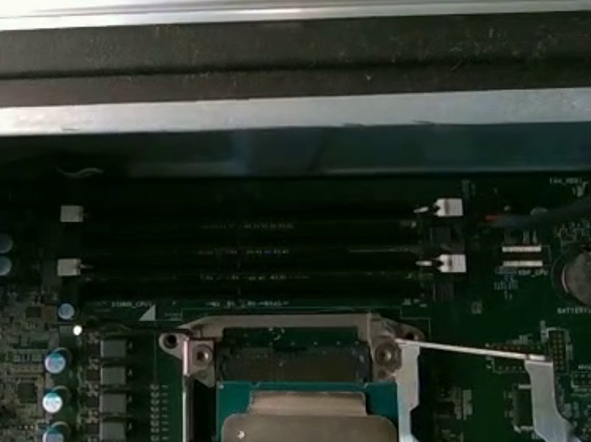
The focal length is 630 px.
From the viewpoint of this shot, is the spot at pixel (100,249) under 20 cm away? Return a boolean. false
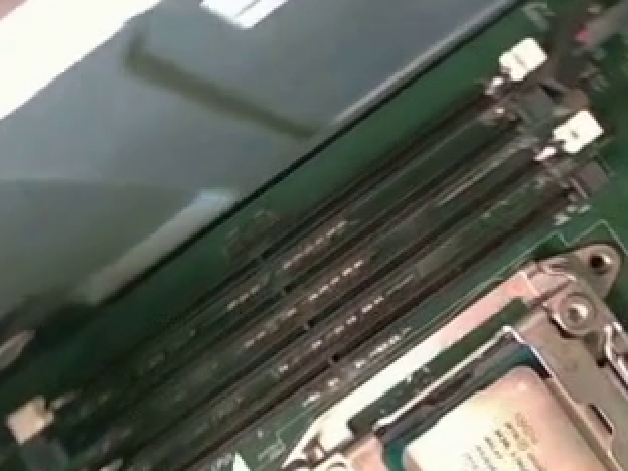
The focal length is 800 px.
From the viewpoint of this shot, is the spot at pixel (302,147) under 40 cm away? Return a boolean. true
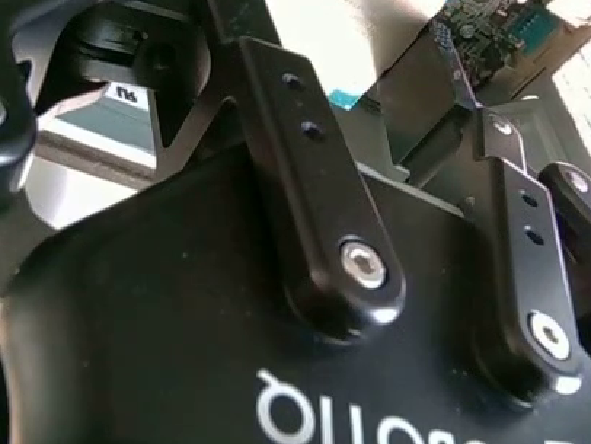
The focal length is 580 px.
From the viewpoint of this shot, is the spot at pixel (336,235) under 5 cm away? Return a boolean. false
